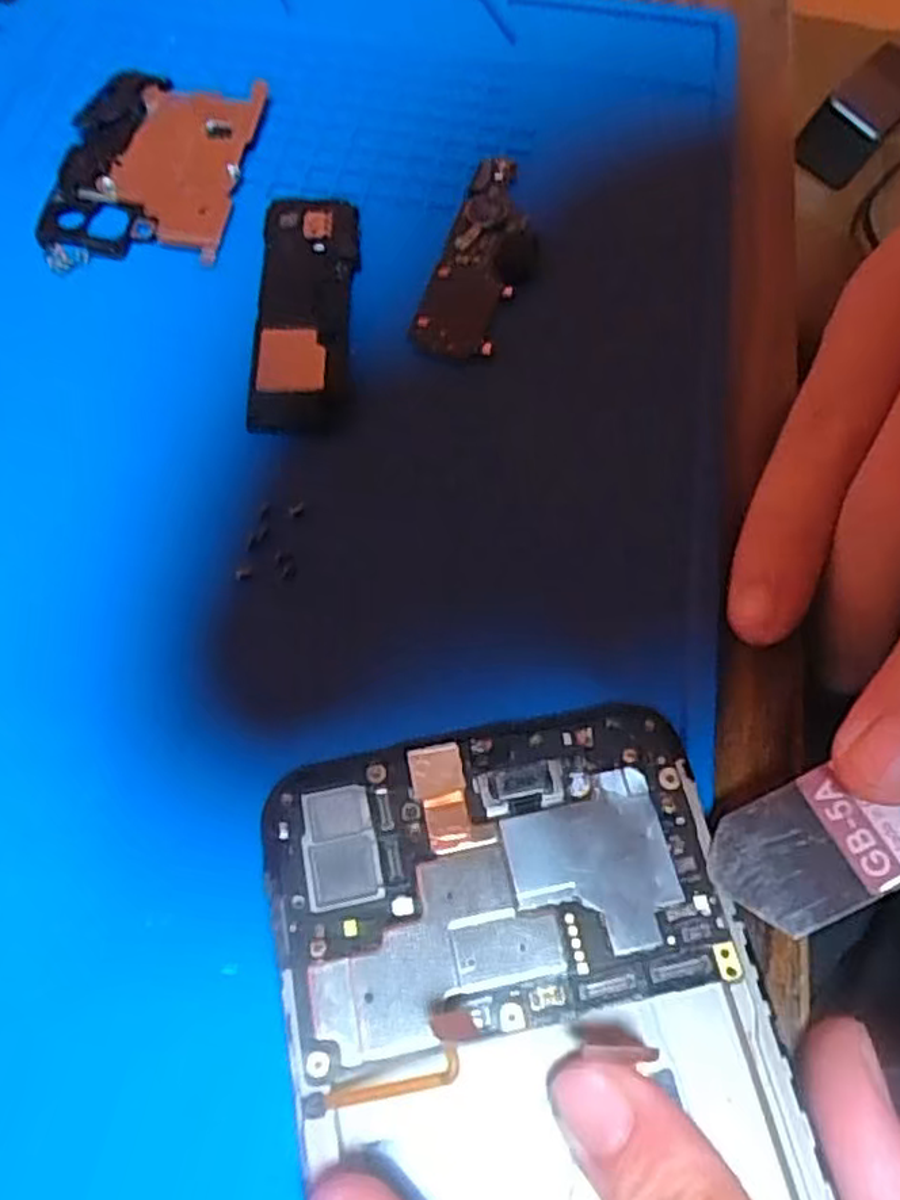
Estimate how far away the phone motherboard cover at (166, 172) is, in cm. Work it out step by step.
Edge pixels: (51, 268), (265, 83)
Real size: about 7.0 cm
Size in the image = sqrt((265 - 51)^2 + (268 - 83)^2) = 283 px
Focal length: about 830 px
Depth = focal length * real size / size in the image = 830 * 7.0 / 283 = 20.5 cm
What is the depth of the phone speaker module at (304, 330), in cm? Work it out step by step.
Edge pixels: (316, 199), (294, 433)
Real size: about 5.2 cm
Size in the image = sqrt((316 - 294)^2 + (433 - 199)^2) = 235 px
Depth = focal length * real size / size in the image = 830 * 5.2 / 235 = 18.4 cm
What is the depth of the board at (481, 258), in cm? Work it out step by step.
Edge pixels: (514, 161), (432, 357)
Real size: about 5.0 cm
Size in the image = sqrt((514 - 432)^2 + (357 - 161)^2) = 212 px
Depth = focal length * real size / size in the image = 830 * 5.0 / 212 = 19.6 cm
